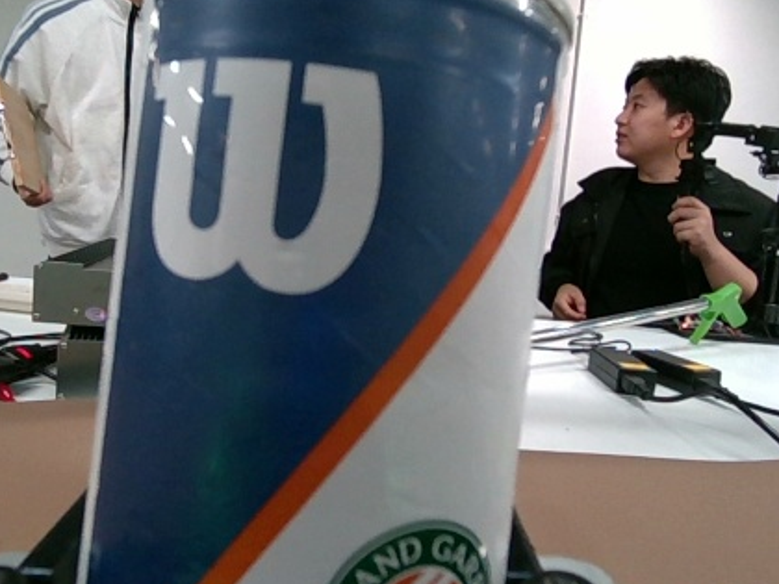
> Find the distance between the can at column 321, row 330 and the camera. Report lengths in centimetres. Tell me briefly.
I'd say 9.5 cm.
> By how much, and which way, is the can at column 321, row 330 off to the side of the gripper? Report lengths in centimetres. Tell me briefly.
It comes to 0.8 cm right.
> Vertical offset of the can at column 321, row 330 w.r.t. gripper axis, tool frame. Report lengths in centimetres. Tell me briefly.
Approximately 5.9 cm up.
